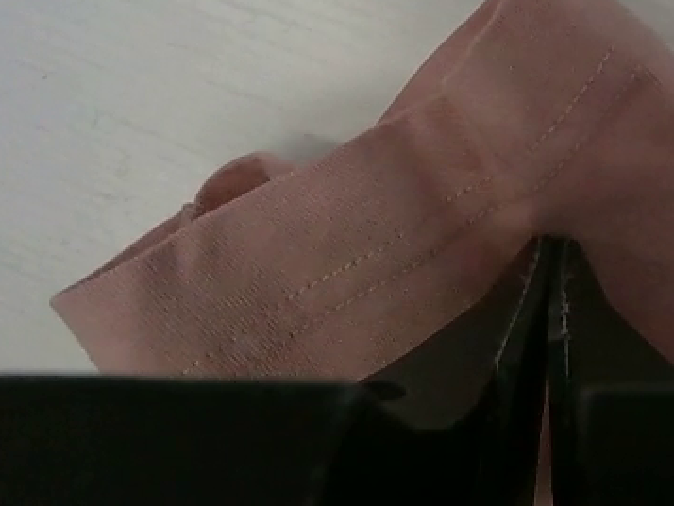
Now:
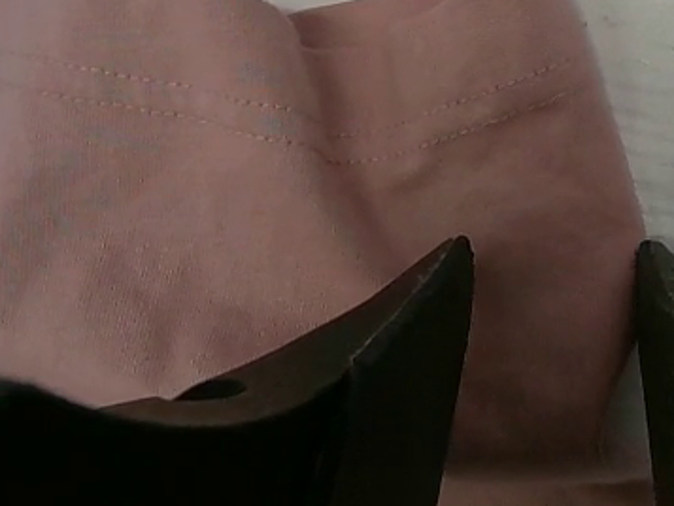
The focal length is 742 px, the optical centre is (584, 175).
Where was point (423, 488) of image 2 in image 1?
on the gripper
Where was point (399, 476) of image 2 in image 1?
on the gripper
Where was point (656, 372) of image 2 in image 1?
on the gripper
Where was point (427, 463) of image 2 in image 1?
on the gripper
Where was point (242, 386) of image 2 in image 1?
on the gripper
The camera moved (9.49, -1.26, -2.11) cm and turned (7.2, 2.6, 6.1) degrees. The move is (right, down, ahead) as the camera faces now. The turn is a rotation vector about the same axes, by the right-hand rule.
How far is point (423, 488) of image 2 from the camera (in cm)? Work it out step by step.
Same point in image 1: it moves with the camera, so can't triangulate
Estimated depth ~ 10.4 cm
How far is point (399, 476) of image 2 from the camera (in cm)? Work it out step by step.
Same point in image 1: it moves with the camera, so can't triangulate
Estimated depth ~ 8.8 cm
